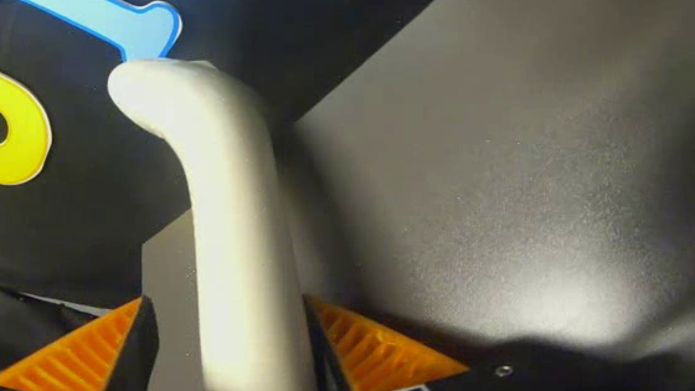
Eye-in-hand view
Input: For the spot at (541, 224) and the spot at (291, 5), whose distance to the camera is larger?
Output: My answer is the spot at (291, 5).
Input: whether the spot at (376, 103) is farther from the viewer than the plain grey panel @ (565, 164)
Write 1 for yes and 0 for no.
Output: 1
Input: distance camera the spot at (116, 328)
Roughly is fine.
Output: About 0.12 m.
Input: The spot at (474, 91) closer than the spot at (331, 130)? Write 1 for yes and 0 for no.
Output: 1
